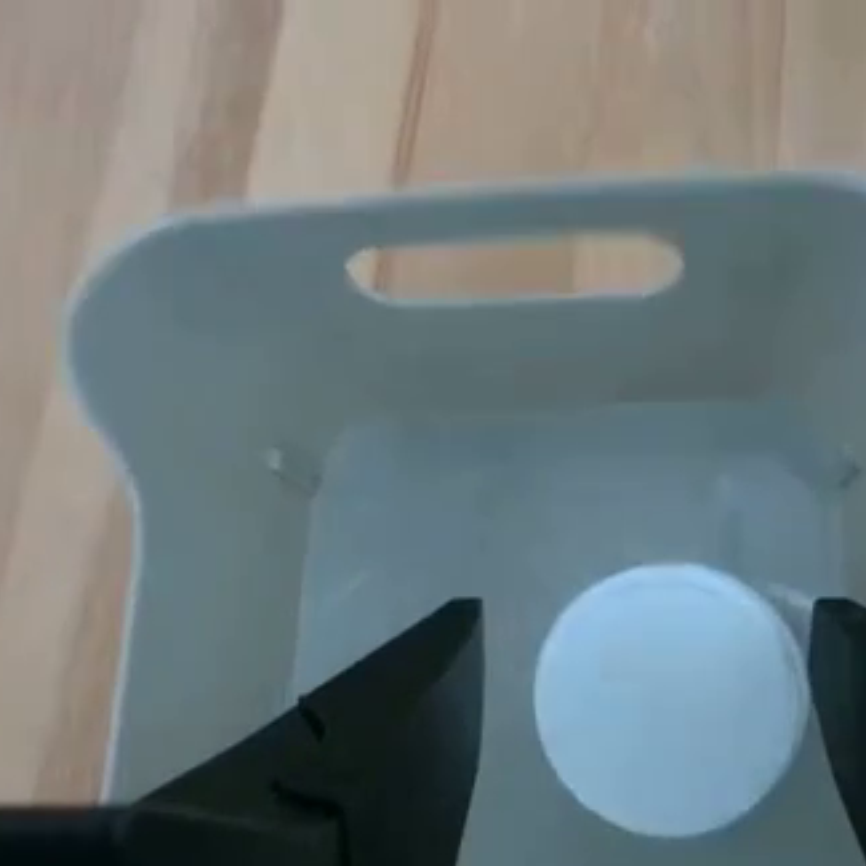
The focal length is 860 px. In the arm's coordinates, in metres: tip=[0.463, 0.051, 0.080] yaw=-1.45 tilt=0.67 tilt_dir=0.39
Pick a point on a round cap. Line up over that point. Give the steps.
Round cap: at (672, 702)
Going straight down, the gripper lands at: (644, 630)
Offset right in the picture ~ 0.003 m
Offset up in the picture ~ -0.009 m
Picture right, in the arm's axes = (cos(yaw), sin(yaw)) = (cos(-1.45), sin(-1.45)) = (0.121, -0.993)
Picture up, in the arm's axes = (-sin(yaw), cos(yaw)) = (0.993, 0.121)
Move = offset right * picture right + offset up * picture up = 0.003 * (0.121, -0.993) + (-0.009) * (0.993, 0.121) = (-0.009, -0.004) m
Target = tip + move = (0.463, 0.051) + (-0.009, -0.004) = (0.454, 0.047) m
Length of the move = sqrt((-0.009)**2 + (-0.004)**2) = 0.010 m
Lined up already (within 0.02 m)? 0.010 < 0.02, so yes
